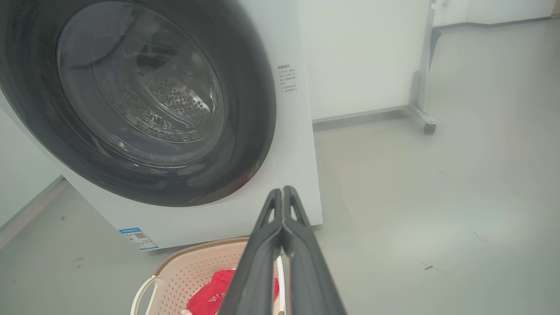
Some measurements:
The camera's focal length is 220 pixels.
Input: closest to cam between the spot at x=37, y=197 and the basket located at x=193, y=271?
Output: basket located at x=193, y=271
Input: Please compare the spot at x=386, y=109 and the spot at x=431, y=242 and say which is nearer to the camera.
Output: spot at x=431, y=242
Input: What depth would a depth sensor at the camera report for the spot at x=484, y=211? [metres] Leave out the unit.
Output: 0.560
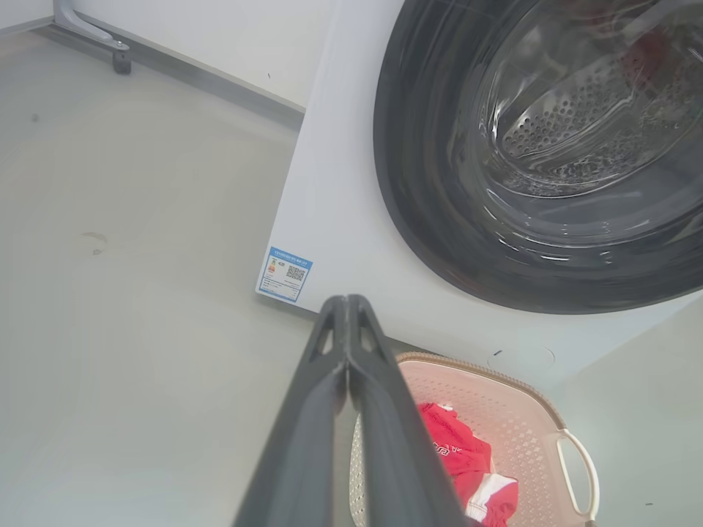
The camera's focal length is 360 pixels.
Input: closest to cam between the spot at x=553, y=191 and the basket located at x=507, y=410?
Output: spot at x=553, y=191
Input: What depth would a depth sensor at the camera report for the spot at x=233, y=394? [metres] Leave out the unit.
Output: 0.519
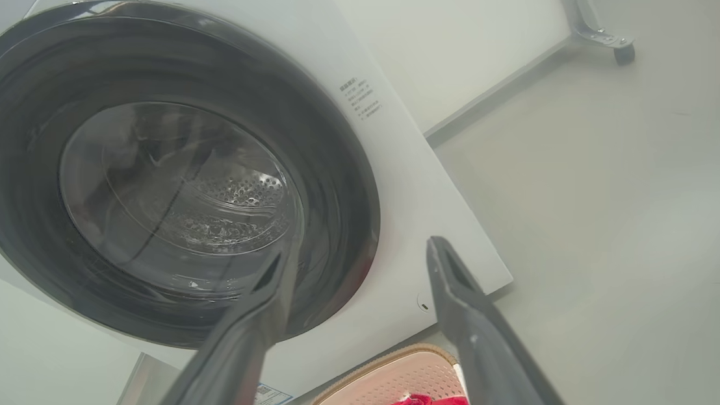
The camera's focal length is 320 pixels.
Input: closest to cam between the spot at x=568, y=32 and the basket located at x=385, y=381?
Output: basket located at x=385, y=381
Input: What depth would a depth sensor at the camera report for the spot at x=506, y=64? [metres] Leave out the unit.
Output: 0.930
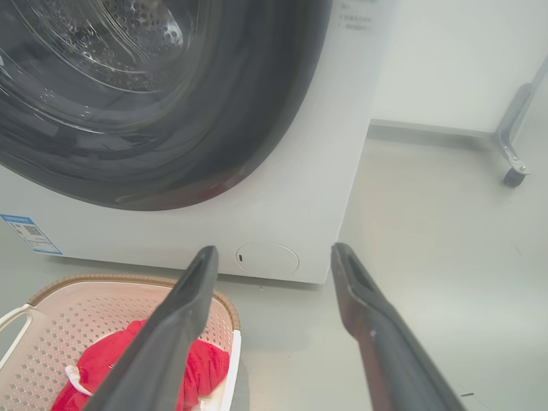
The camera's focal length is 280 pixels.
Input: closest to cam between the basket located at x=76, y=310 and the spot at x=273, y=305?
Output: basket located at x=76, y=310
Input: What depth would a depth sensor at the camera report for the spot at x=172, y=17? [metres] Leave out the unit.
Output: 0.290
